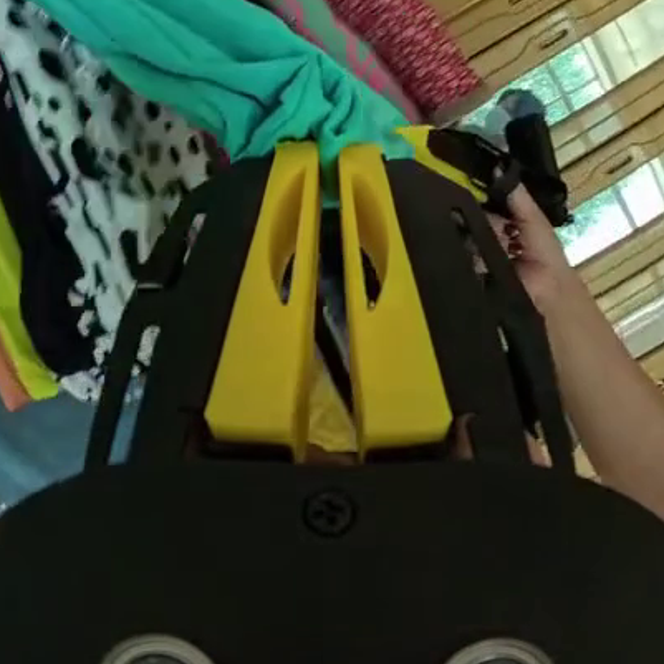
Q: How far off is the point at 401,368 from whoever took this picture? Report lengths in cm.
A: roughly 7.7 centimeters
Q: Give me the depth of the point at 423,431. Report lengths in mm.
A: roughly 72 millimeters
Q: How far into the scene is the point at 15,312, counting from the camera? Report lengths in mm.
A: roughly 360 millimeters
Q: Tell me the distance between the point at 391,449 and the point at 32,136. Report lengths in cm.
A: roughly 39.7 centimeters
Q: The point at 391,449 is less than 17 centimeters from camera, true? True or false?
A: true
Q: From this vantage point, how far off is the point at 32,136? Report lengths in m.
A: roughly 0.319 meters
